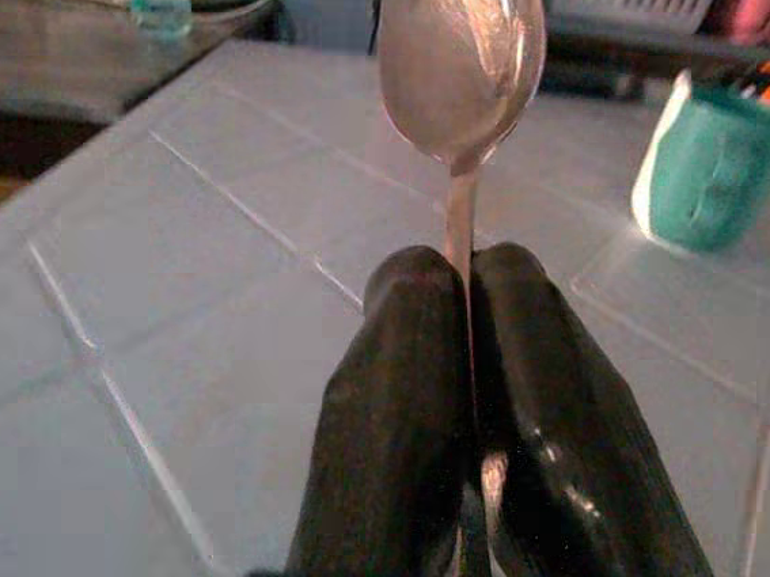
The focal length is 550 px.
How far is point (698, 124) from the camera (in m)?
0.30
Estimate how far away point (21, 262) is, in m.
0.24
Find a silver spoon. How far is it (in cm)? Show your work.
Pixel: (462, 34)
Endpoints: (386, 107), (523, 107)
Apparent size = 523 - 386 = 137 px
Actual size ≈ 3.1 cm
Depth = focal length · actual size / apparent size = 550 · 3.1 / 137 = 12.4 cm
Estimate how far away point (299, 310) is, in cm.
23.8
